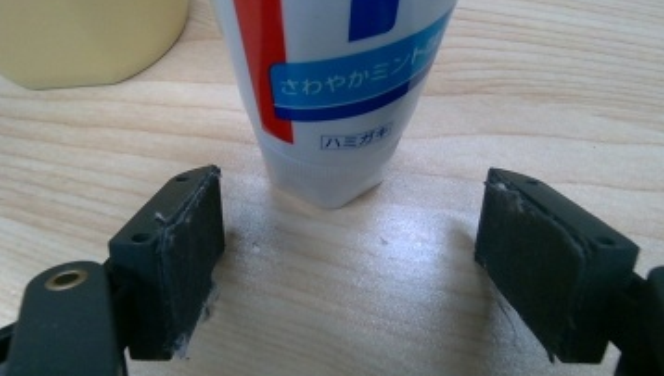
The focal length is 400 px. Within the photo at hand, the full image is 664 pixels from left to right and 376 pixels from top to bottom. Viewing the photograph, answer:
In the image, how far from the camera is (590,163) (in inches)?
4.77

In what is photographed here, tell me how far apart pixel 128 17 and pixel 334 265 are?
90mm

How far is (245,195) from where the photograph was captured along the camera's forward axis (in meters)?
0.112

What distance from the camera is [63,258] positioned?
0.333ft

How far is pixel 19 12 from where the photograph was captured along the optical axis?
98 millimetres

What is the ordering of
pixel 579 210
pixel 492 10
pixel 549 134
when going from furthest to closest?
pixel 492 10 → pixel 549 134 → pixel 579 210

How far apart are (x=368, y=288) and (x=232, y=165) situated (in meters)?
0.051

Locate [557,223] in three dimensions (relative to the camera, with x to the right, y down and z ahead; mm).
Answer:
(38, 6, 69)

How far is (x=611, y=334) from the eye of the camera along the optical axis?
65 millimetres

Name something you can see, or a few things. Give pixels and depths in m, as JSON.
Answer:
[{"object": "yellow mug", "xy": [56, 15], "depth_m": 0.100}, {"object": "toothpaste tube", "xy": [334, 71], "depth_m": 0.063}]

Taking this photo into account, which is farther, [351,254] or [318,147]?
[351,254]

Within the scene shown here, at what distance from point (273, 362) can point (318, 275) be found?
0.023 m

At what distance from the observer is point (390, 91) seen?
7.1 cm

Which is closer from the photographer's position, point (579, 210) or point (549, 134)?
point (579, 210)

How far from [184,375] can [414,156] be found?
8.3cm

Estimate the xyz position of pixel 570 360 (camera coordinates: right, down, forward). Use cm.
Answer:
(4.0, 2.9, 6.9)

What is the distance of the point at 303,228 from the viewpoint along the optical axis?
0.354ft

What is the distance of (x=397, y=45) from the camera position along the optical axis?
2.44 inches
